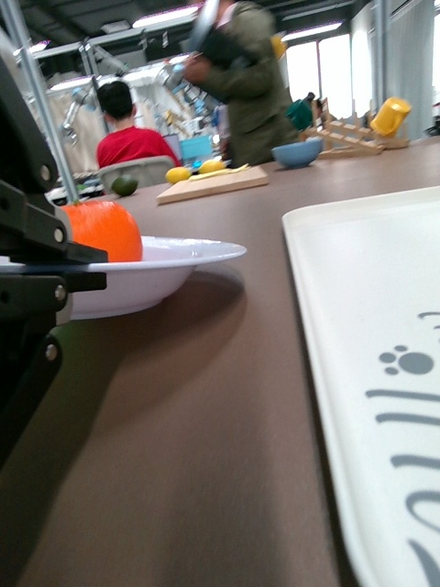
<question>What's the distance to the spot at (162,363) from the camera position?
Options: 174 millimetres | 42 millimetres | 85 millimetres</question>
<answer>174 millimetres</answer>
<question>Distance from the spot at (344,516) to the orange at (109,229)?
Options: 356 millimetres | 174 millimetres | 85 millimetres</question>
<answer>174 millimetres</answer>
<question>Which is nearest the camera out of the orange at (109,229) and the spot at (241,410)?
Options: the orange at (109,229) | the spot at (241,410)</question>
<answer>the spot at (241,410)</answer>
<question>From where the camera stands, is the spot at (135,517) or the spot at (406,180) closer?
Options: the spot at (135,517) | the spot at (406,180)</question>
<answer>the spot at (135,517)</answer>
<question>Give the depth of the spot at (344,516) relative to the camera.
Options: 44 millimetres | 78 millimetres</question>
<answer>78 millimetres</answer>
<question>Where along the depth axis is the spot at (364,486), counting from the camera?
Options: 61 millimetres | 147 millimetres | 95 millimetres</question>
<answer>95 millimetres</answer>
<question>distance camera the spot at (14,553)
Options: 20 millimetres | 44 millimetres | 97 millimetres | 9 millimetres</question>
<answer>97 millimetres</answer>
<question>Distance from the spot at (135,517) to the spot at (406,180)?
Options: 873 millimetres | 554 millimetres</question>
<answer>554 millimetres</answer>
